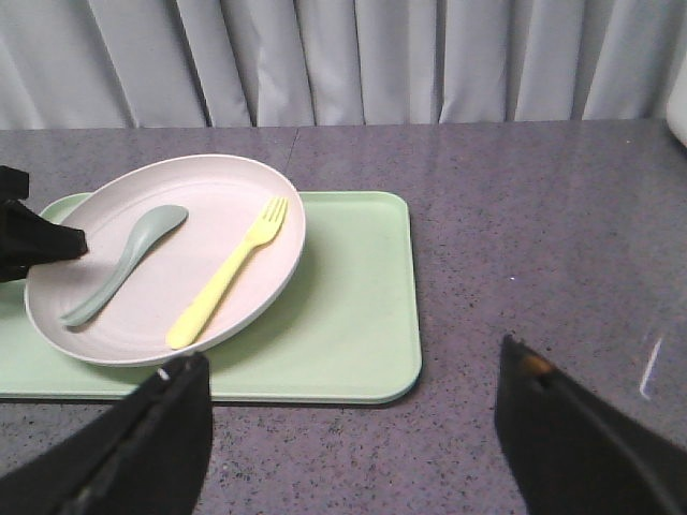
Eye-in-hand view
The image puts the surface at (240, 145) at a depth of sixty-nine centimetres.
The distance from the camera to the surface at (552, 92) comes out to sixty-eight centimetres.
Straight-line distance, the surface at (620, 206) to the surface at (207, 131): fifty-one centimetres.
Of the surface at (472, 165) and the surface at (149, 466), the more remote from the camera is the surface at (472, 165).
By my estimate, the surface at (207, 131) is seventy-three centimetres from the camera.
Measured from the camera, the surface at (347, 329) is forty centimetres away.
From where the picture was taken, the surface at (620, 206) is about fifty-three centimetres away.
